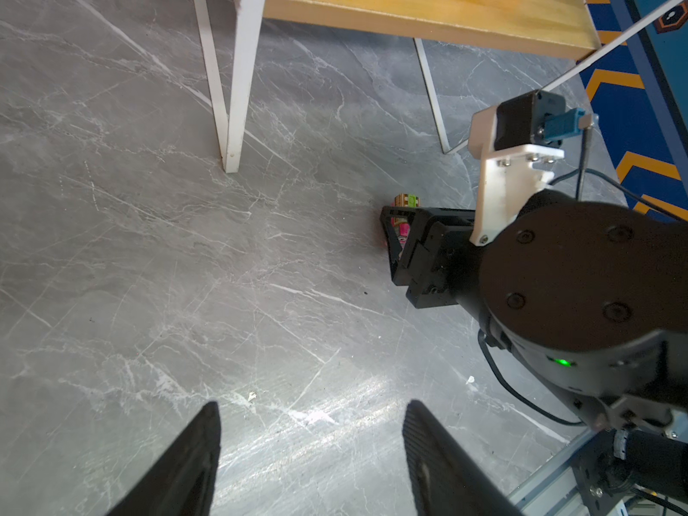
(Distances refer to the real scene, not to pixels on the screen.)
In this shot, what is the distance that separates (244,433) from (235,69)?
0.251 meters

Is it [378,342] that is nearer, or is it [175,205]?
[175,205]

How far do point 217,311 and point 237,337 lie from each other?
28 millimetres

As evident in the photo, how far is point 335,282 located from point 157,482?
239mm

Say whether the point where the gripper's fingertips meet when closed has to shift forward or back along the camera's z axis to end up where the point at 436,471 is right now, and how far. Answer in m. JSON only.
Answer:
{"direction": "back", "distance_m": 0.017}

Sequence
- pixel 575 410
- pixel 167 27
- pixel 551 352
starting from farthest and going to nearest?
pixel 167 27, pixel 575 410, pixel 551 352

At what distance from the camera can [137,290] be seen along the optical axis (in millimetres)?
218

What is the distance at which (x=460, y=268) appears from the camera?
0.719ft

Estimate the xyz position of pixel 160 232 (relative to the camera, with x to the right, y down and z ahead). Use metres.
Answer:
(-0.157, -0.020, 0.231)

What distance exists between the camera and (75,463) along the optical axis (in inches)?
7.32

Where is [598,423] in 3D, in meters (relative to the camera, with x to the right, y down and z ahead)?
(0.127, 0.078, 0.161)

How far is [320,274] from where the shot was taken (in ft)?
0.950

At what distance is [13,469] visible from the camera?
6.74 inches

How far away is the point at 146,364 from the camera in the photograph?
0.213 m

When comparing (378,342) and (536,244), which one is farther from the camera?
(378,342)

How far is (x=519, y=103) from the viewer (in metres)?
0.195

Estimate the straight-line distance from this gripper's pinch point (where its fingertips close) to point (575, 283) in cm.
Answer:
10.2

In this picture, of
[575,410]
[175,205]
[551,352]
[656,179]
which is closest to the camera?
[551,352]

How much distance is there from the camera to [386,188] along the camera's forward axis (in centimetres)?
34.3

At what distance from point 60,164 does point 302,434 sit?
29.1 centimetres

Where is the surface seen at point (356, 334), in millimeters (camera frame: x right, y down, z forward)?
(10, 72, 296)

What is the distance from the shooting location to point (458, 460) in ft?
0.236

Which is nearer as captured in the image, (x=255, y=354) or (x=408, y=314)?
(x=255, y=354)

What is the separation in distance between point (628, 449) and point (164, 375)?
1.834 ft

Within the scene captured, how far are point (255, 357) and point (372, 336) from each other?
120mm

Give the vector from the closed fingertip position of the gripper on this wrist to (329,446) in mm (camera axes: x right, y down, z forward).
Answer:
(-4, 111, 172)

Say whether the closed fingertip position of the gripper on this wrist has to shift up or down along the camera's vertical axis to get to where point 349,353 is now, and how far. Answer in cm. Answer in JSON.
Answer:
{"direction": "down", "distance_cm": 3.9}
